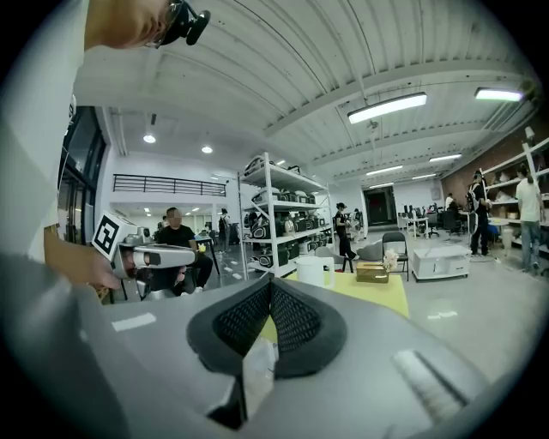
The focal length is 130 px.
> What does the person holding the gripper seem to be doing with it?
gripping a whitish item
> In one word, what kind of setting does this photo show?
Workshop
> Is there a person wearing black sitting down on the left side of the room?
Yes, a person in black is sitting on the left.
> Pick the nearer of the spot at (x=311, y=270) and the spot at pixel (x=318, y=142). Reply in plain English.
Comparing how far the spot at (x=311, y=270) and the spot at pixel (x=318, y=142) are from the camera, the nearer is the spot at (x=311, y=270).
